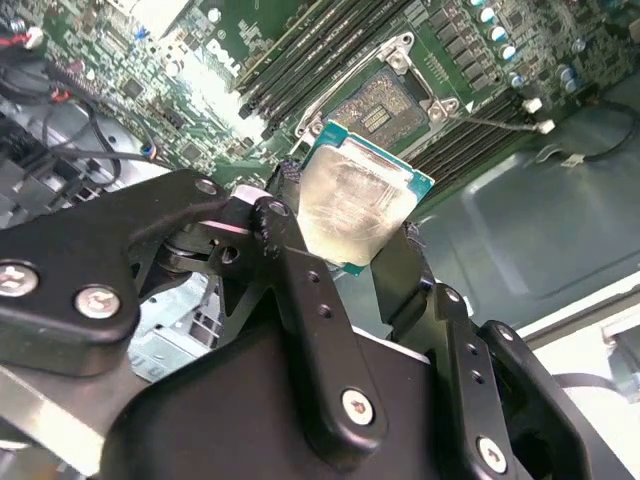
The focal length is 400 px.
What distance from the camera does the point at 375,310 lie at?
0.298m

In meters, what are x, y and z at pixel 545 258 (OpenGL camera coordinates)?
(0.132, -0.012, -0.228)

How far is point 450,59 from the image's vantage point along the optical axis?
261 millimetres

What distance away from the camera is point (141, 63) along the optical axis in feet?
0.874

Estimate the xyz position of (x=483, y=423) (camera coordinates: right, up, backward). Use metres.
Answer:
(0.031, -0.034, -0.073)

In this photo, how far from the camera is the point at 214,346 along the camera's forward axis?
0.327m

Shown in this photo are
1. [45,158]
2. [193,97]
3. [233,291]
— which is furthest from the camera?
[193,97]

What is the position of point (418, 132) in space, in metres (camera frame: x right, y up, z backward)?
(0.073, 0.077, -0.289)

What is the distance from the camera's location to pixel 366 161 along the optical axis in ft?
0.449

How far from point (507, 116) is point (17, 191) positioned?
1.068 feet

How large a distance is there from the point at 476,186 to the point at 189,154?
22.4cm

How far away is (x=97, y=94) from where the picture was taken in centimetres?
27.8

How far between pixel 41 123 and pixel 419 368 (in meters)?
0.312

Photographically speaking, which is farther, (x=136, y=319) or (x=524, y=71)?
(x=524, y=71)

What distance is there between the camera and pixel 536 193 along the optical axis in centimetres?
26.6

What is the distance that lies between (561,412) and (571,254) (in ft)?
0.518

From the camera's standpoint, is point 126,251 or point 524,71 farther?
point 524,71

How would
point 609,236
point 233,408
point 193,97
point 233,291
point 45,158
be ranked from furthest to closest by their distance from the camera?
1. point 193,97
2. point 45,158
3. point 609,236
4. point 233,291
5. point 233,408

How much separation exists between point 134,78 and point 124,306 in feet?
0.856

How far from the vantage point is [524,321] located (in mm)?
203

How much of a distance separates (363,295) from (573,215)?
157 millimetres

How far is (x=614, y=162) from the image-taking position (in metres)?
0.236

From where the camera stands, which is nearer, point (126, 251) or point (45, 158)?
point (126, 251)
